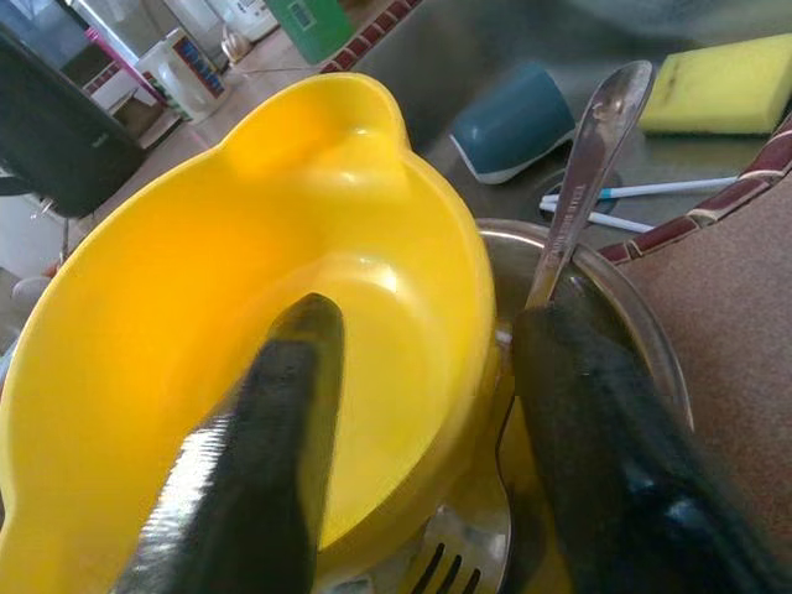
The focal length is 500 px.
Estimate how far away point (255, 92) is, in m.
0.587
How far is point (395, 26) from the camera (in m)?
0.492
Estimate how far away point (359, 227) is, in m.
0.157
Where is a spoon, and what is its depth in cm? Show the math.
Position in the image: (594, 160)
Opposite edges: (534, 273), (637, 61)
Apparent size = sqrt((637 - 534)^2 + (273 - 61)^2) = 236 px
True size ≈ 7.3 cm
Depth = focal length * true size / apparent size = 500 * 7.3 / 236 = 15.5 cm
